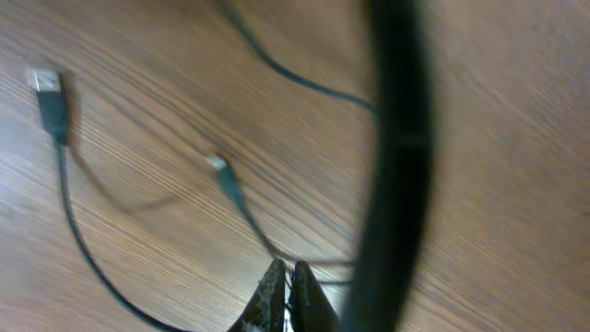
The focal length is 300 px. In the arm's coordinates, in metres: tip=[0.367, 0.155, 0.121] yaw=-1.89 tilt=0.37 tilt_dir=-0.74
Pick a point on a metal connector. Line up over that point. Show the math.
Metal connector: pixel (43, 78)
Spot straight below the gripper: (265, 194)
Gap right in the image ≈ -0.148 m
Gap up in the image ≈ 0.082 m
Image right, in the arm's axes = (cos(yaw), sin(yaw)) = (cos(-1.89), sin(-1.89)) = (-0.314, -0.949)
Image up, in the arm's axes = (-sin(yaw), cos(yaw)) = (0.949, -0.314)
Move = gap right × image right + gap up × image up = -0.148 × (-0.314, -0.949) + 0.082 × (0.949, -0.314) = (0.124, 0.115) m
Target = tip + move = (0.367, 0.155) + (0.124, 0.115) = (0.491, 0.270) m
Length of the move = √(0.124² + 0.115²) = 0.169 m
Already lined up (within 0.02 m)? 0.169 ≥ 0.02, so no
